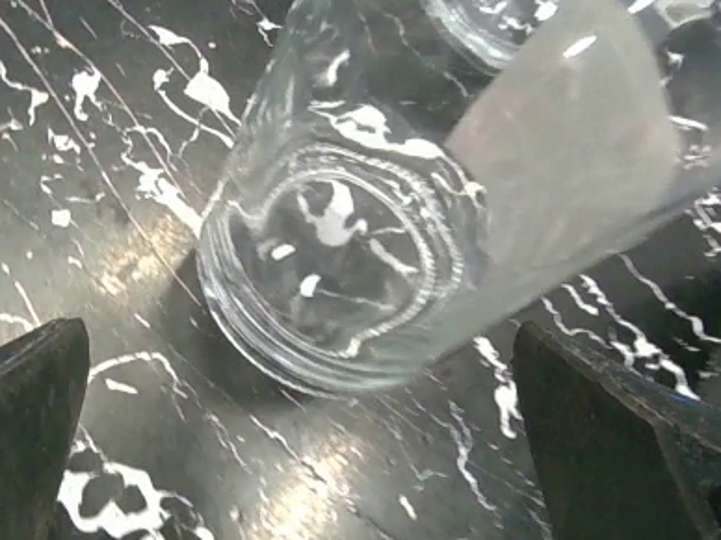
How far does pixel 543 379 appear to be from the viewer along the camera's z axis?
0.137 meters

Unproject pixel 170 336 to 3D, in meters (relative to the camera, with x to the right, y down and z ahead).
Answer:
(-0.069, 0.024, 0.259)

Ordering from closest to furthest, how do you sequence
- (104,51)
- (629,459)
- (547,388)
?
(629,459) → (547,388) → (104,51)

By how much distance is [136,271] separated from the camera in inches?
10.27

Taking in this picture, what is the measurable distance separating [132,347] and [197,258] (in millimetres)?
39

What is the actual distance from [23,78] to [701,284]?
0.323m

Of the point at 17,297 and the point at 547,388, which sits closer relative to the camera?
the point at 547,388

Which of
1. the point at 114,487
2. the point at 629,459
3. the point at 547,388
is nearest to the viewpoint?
the point at 629,459

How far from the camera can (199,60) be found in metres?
0.296

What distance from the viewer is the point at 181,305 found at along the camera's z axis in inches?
10.39

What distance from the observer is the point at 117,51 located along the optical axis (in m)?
0.283

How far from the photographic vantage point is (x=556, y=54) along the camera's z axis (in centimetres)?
10.9

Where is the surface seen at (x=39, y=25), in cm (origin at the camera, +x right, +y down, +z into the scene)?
(-12.5, -9.6, 27.3)

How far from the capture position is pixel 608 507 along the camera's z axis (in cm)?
10.9

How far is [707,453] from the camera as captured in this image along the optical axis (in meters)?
0.085

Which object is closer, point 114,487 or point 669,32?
point 669,32

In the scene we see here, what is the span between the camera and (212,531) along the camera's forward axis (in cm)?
24.6

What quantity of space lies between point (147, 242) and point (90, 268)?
0.023 m

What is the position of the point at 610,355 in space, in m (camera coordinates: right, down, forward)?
(0.111, 0.038, 0.334)

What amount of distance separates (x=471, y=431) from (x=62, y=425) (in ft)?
0.638

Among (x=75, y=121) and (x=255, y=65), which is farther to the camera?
(x=255, y=65)

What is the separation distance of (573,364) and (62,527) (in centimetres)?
18.0

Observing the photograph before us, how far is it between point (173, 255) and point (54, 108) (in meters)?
0.072
